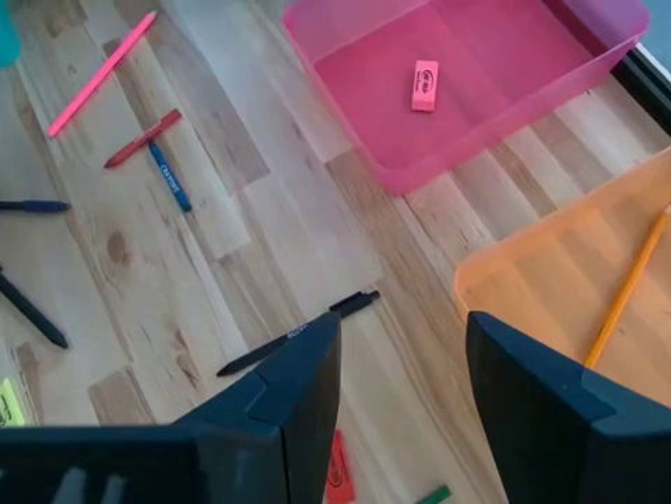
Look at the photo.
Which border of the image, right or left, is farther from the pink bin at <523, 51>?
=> Left.
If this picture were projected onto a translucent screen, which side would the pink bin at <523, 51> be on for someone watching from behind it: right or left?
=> Left.
